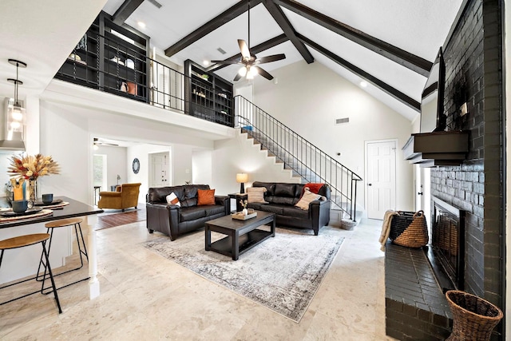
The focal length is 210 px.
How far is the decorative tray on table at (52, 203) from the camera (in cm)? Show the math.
Opposite edges: (34, 204), (63, 201)
Physical size ≈ 36.5 cm
Size in the image = √((63 - 34)² + (204 - 201)²) = 29 px
Distance = focal length × physical size / size in the image = 210 × 36.5 / 29 = 264.3 cm
